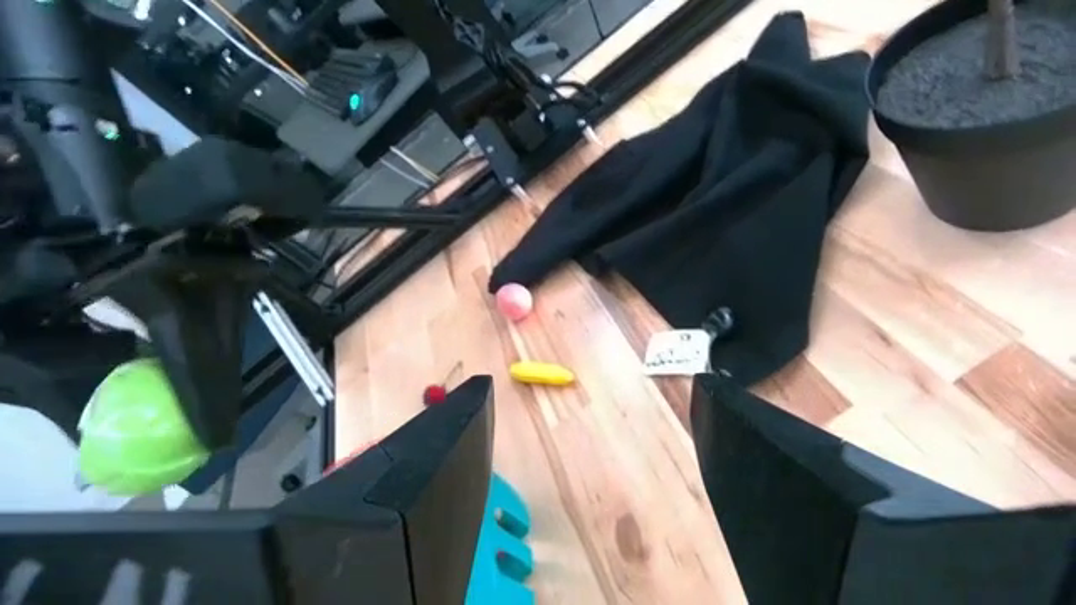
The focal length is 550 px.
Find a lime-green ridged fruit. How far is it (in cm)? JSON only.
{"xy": [143, 452], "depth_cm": 20.3}
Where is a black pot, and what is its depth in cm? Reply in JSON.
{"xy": [992, 170], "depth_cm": 27.5}
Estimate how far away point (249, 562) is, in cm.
3.6
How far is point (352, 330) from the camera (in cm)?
70.1
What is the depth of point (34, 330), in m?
0.227
